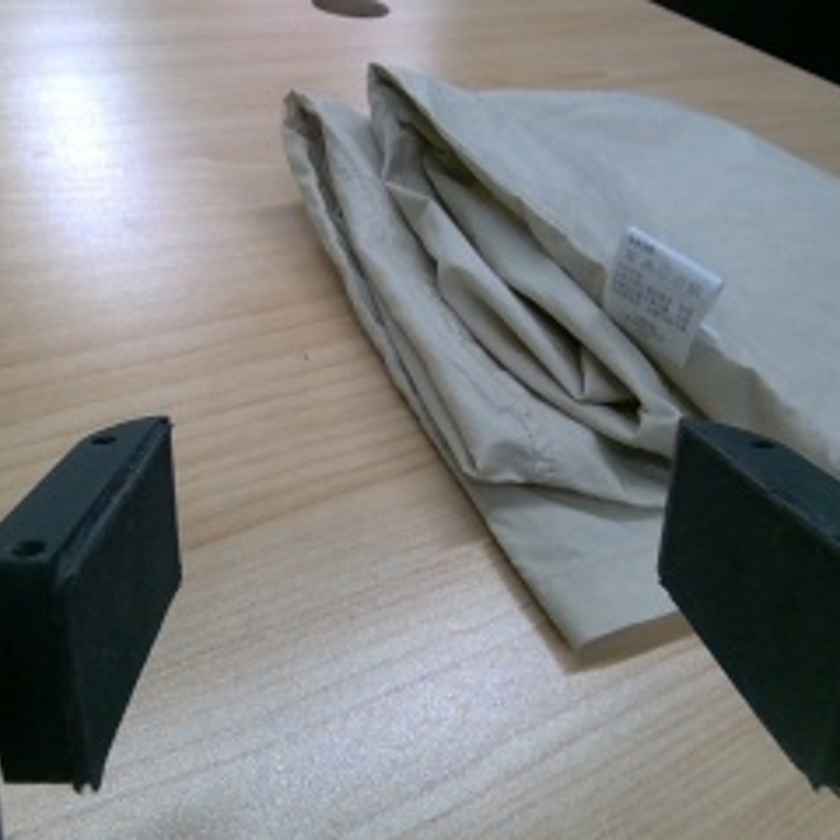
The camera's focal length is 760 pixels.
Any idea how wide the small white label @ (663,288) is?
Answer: 0.023 m
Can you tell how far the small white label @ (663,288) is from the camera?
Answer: 0.174 m
